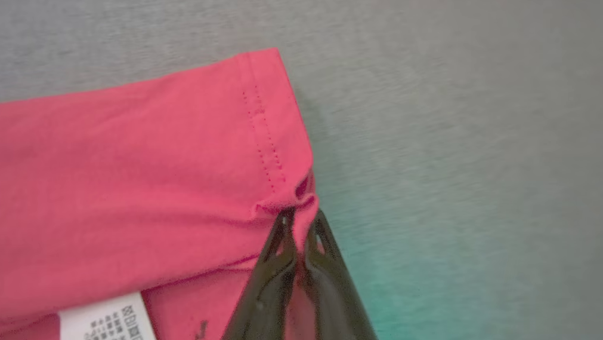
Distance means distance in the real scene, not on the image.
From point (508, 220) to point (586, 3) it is 0.22 m.
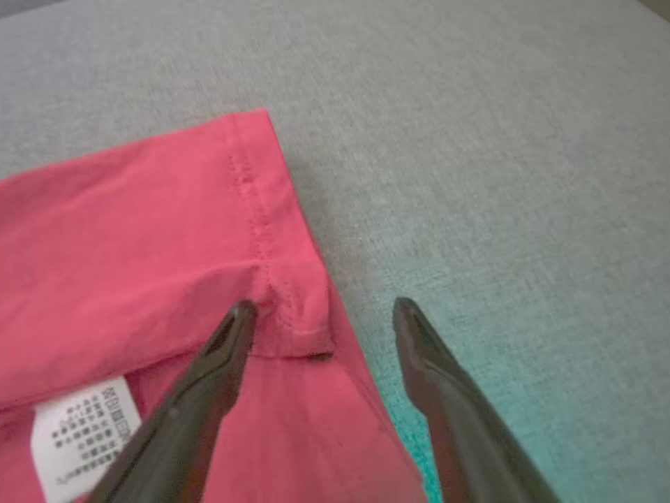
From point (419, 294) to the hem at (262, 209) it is 0.06 m.
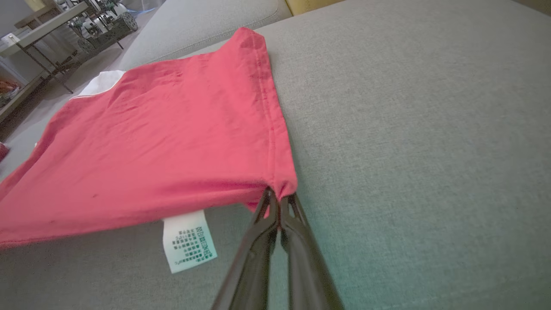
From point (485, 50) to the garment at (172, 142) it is 0.33 m.
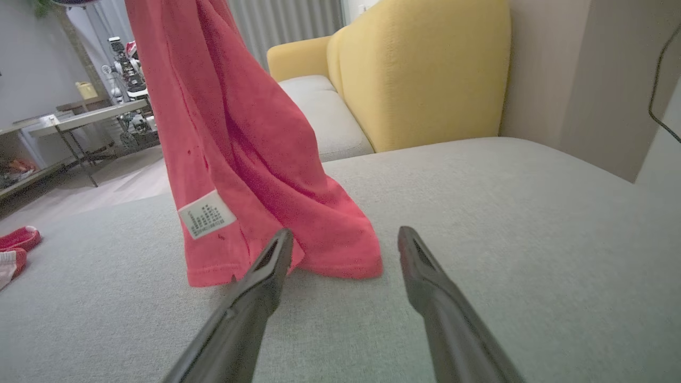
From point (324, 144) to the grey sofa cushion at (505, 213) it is 0.50 m.
